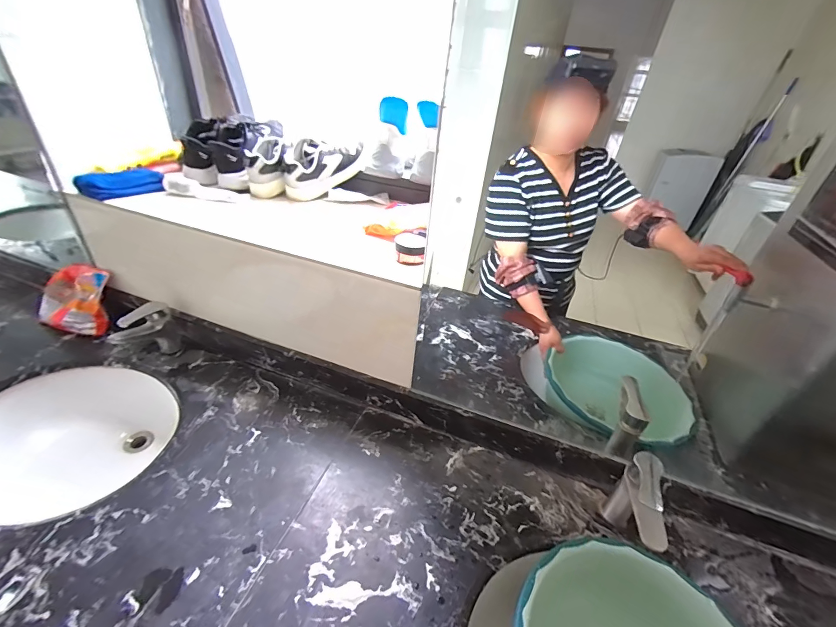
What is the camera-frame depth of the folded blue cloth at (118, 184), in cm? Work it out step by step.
Opposite edges: (73, 186), (164, 176)
True span across the line of sight ≈ 21.5 cm
Span in pixels = sqrt((164 - 73)^2 + (186 - 176)^2) = 92 px
Focal length ≈ 370 px
Depth = focal length * true span / span in pixels = 370 * 21.5 / 92 = 86.5 cm
